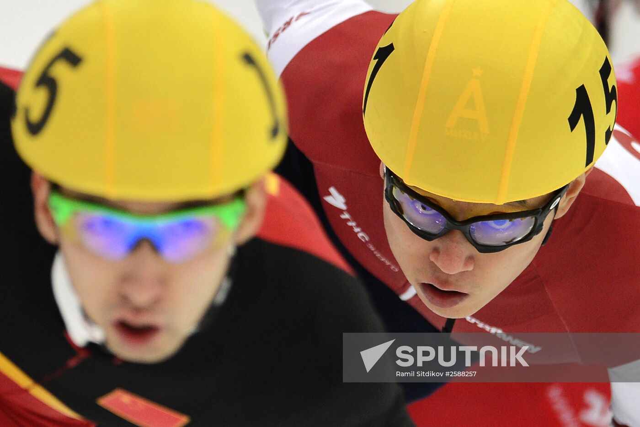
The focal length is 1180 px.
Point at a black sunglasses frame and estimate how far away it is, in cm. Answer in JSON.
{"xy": [468, 222], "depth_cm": 104.7}
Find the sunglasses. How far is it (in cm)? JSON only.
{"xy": [138, 228], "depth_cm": 77.5}
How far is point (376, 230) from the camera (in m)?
1.287
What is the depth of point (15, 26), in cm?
119.6
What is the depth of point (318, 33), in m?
1.317
